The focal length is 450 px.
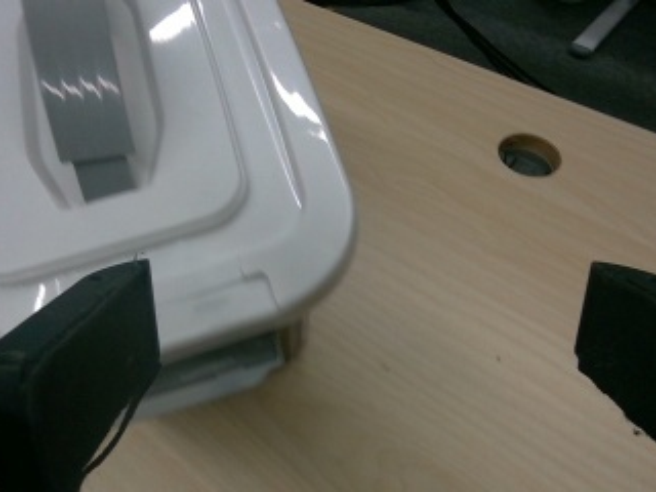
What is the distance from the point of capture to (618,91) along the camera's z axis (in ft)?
4.53

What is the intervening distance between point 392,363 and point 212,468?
11.5cm

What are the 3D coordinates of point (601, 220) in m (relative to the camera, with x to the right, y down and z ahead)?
(0.199, -0.019, 0.323)

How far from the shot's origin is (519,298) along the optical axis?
289 millimetres

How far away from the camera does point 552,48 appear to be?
150.8cm

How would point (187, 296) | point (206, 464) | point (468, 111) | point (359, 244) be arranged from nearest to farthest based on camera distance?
point (187, 296) → point (206, 464) → point (359, 244) → point (468, 111)

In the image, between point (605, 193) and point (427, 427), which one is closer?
point (427, 427)

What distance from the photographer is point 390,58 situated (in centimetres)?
43.7

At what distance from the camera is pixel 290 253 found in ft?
0.54

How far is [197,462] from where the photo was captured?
23.8 centimetres

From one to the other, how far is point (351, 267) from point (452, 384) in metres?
0.10

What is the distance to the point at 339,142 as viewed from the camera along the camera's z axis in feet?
1.22

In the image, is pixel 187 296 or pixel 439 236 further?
pixel 439 236

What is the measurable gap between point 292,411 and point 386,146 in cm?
22.1

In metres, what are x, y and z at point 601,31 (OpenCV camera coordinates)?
(0.925, -0.724, 1.499)

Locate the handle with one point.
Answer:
(80,93)

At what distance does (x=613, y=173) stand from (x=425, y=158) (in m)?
0.15

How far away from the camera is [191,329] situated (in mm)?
150
